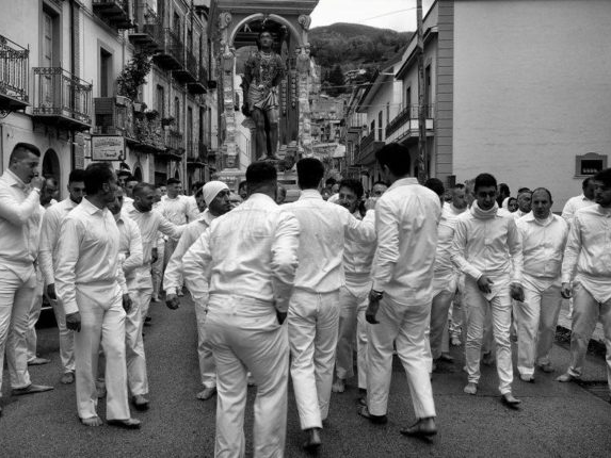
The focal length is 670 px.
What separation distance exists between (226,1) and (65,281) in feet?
27.9

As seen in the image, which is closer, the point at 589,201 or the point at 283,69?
the point at 589,201

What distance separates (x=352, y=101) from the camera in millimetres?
50716

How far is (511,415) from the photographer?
5.52 metres

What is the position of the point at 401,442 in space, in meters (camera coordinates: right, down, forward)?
(0.69, 1.53, 4.86)

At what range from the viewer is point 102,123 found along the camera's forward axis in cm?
2047

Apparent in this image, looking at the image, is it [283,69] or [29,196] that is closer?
[29,196]

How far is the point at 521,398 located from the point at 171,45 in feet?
79.4

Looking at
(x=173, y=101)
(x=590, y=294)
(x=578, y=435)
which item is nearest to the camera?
(x=578, y=435)

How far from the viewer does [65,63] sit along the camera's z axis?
18370mm

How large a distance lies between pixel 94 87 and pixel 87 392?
17.4 m

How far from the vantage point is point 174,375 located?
21.6ft

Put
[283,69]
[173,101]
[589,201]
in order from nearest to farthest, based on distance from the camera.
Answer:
[589,201]
[283,69]
[173,101]

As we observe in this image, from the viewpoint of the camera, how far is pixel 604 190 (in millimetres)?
6252

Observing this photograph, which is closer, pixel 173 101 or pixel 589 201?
pixel 589 201

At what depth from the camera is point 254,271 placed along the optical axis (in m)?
3.91

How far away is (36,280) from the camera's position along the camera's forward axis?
19.9ft

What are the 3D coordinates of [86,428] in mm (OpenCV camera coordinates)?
(-1647, 1507, 5004)

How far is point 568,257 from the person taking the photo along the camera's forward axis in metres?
6.47

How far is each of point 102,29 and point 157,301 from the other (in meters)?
12.7

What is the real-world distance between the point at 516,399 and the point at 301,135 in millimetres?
7317

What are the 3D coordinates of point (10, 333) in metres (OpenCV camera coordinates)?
(-2.56, 0.91, 5.74)

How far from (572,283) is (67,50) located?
633 inches
